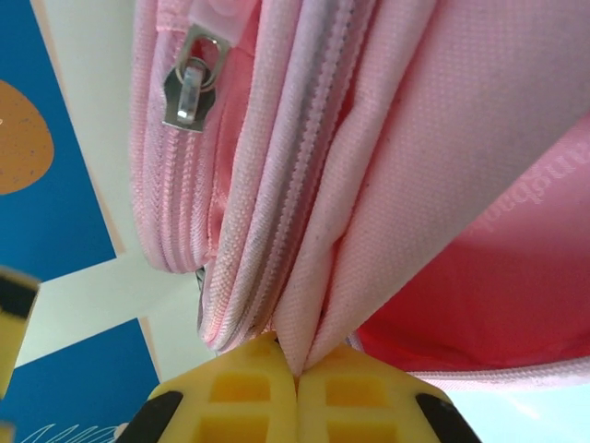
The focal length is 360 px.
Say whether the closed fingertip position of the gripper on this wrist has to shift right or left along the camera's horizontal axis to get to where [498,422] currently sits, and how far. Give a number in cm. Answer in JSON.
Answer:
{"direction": "right", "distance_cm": 11.4}

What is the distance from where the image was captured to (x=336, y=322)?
7.3 cm

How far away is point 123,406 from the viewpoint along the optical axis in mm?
681

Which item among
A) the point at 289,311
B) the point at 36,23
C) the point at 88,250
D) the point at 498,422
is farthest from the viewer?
the point at 88,250

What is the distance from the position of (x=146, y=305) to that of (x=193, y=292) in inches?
3.52

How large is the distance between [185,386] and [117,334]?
0.67 metres

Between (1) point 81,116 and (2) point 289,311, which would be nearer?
(2) point 289,311

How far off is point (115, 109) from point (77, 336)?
1.242ft

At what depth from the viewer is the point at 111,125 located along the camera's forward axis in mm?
552

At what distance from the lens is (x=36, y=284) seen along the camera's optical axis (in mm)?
125

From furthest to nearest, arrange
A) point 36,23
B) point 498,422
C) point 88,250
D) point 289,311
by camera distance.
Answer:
1. point 88,250
2. point 36,23
3. point 498,422
4. point 289,311

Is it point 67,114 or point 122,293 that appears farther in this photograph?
point 122,293

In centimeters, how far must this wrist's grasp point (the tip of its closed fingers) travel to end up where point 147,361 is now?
70.0

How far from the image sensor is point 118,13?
20.42 inches

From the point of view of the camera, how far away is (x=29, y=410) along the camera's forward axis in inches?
23.21

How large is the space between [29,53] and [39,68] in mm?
19

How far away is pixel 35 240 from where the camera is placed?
53.5 cm

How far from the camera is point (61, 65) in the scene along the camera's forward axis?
50.0 centimetres

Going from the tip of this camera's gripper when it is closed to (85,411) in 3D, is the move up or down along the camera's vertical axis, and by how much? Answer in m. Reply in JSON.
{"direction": "down", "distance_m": 0.306}

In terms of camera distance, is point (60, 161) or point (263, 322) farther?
point (60, 161)

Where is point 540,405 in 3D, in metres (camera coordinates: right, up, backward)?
(0.122, -0.091, -0.177)

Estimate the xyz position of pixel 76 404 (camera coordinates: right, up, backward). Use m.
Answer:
(-0.381, -0.322, -0.632)

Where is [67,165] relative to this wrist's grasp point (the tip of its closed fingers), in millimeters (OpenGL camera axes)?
(-337, 117, -440)

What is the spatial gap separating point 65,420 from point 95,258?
0.30 m

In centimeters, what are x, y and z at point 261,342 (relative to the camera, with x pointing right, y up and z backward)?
(-0.7, -2.7, -8.1)

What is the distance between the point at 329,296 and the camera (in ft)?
0.24
